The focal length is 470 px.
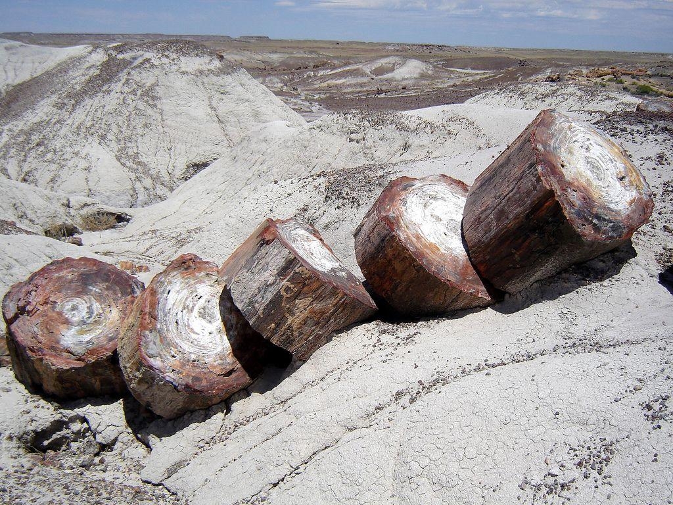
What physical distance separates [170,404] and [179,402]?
0.09 meters

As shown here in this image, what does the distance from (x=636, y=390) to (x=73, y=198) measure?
11448 millimetres

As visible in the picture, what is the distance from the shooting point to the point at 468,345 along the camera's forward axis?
3854 millimetres

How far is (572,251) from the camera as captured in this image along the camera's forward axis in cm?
387

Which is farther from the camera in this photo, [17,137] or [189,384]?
[17,137]

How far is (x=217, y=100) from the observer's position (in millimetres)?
16094

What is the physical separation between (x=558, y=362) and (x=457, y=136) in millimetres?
7337

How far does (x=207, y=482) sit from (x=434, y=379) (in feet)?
6.33

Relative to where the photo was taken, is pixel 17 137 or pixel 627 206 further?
pixel 17 137

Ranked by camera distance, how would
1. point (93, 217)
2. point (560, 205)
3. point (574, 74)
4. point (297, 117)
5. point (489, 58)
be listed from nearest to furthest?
point (560, 205) < point (93, 217) < point (297, 117) < point (574, 74) < point (489, 58)

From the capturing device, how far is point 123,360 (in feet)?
13.4

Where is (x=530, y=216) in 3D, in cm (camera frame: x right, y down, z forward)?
(153, -29, 369)

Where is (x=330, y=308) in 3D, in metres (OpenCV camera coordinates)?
(-0.05, 0.48, 4.01)

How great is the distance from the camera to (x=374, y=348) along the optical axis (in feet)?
13.7

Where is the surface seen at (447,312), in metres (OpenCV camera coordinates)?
(1.01, 0.54, 4.27)

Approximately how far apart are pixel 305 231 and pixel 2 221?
21.0 feet

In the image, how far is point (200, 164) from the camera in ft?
46.3

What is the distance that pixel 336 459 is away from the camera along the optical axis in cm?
326

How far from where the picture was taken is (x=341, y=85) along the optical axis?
131 ft

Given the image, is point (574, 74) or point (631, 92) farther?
point (574, 74)

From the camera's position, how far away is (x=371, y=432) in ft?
11.0

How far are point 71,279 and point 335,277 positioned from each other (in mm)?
2836

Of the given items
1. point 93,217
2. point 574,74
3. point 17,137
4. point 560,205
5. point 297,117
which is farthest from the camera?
point 574,74
